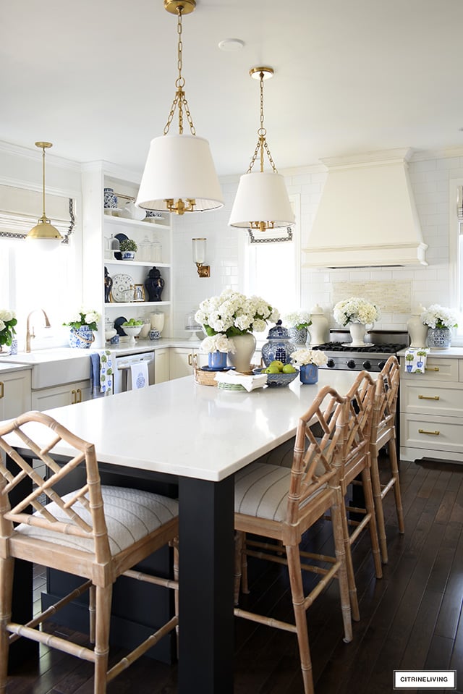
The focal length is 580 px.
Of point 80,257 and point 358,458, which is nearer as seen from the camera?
point 358,458

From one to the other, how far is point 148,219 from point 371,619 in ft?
16.1

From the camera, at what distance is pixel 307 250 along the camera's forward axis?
548 cm

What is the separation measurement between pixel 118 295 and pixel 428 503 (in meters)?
3.64

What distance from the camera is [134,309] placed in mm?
6457

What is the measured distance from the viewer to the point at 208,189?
2426 millimetres

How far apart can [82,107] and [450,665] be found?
3.85 meters

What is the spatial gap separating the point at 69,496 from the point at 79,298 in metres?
3.64

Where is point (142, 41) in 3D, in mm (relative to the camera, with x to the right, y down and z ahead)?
(-457, -1574, 3014)

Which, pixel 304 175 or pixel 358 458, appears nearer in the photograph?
pixel 358 458

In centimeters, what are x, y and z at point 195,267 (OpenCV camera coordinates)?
(-41, -90, 662)

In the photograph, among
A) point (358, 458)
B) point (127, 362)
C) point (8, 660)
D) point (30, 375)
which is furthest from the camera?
point (127, 362)

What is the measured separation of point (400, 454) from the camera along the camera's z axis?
4.98 m

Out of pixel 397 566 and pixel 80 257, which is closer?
pixel 397 566

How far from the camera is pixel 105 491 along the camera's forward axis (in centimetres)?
221

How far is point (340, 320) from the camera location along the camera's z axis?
17.4 feet

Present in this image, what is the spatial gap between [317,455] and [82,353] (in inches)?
132

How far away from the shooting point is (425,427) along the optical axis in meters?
4.92

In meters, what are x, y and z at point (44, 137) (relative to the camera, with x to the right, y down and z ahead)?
(-1.52, -1.70, 4.74)

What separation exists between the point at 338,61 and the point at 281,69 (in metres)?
0.33

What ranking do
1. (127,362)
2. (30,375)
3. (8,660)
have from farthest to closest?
(127,362) > (30,375) > (8,660)

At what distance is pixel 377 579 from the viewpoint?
288cm

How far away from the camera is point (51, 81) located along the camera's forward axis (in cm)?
355
